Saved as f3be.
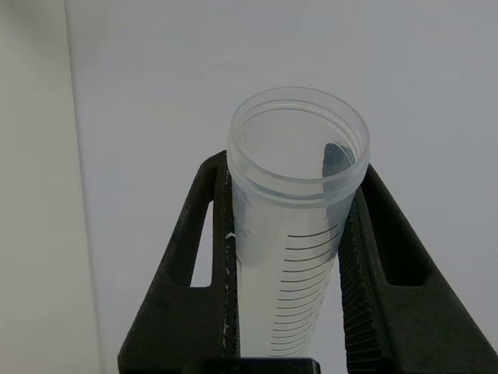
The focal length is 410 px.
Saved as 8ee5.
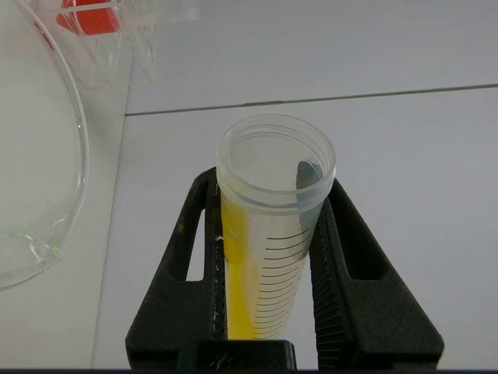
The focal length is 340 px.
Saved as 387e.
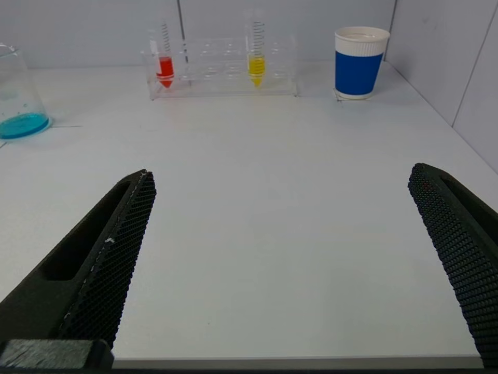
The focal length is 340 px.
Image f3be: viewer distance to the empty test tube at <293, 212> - 132 millimetres
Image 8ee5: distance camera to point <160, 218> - 357 millimetres
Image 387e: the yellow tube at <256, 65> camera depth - 523 millimetres
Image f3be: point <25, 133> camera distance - 286 millimetres
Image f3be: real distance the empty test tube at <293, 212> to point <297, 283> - 43 millimetres
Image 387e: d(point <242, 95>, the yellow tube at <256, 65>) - 50 millimetres
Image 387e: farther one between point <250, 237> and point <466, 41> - point <466, 41>
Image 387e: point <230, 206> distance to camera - 324 millimetres
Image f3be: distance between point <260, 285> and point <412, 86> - 195 millimetres
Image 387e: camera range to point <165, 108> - 508 millimetres
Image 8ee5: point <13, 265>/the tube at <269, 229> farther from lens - point <13, 265>
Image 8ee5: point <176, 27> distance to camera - 462 millimetres
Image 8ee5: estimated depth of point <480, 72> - 388 millimetres
